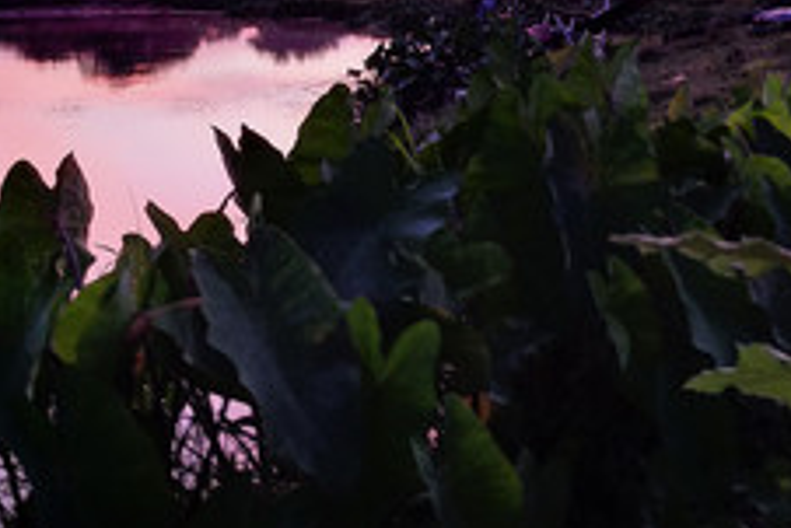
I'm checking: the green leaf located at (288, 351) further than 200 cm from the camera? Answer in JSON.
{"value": false}

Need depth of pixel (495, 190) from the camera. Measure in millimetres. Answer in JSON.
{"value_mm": 2112}

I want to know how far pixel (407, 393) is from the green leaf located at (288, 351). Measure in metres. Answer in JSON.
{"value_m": 0.121}

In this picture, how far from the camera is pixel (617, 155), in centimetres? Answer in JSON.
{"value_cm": 207.7}

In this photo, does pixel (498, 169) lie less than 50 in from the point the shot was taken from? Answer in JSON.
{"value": false}

